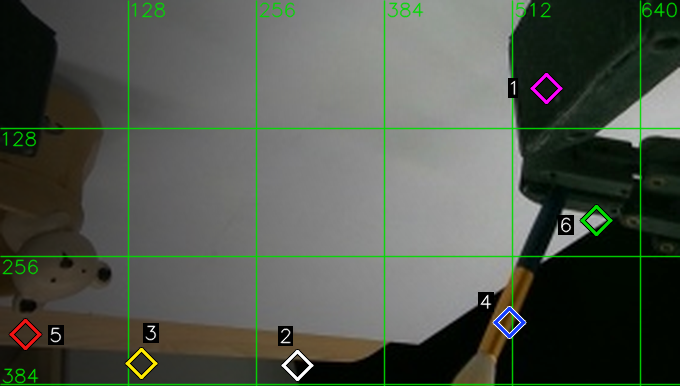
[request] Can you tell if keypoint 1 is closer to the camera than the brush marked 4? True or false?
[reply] true
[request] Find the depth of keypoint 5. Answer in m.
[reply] about 0.422m
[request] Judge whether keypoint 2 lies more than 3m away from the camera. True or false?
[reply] false
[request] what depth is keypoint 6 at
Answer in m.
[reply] about 0.530m
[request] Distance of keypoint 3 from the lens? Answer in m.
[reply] about 1.531m
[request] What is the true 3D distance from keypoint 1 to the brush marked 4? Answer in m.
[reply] about 0.122m
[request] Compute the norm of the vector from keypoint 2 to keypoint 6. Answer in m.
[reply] about 1.546m
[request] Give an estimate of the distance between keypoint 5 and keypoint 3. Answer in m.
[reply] about 1.216m
